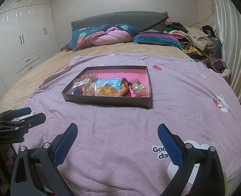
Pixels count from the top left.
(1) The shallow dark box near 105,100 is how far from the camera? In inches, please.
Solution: Around 11.3in
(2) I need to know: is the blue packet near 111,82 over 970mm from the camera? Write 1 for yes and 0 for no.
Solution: 0
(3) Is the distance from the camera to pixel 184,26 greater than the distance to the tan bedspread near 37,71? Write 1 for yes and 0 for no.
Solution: 1
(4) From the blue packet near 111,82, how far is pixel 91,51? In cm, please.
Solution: Around 79.7cm
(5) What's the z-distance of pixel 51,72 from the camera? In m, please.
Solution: Around 0.649m
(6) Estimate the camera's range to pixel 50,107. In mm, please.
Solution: Around 303mm
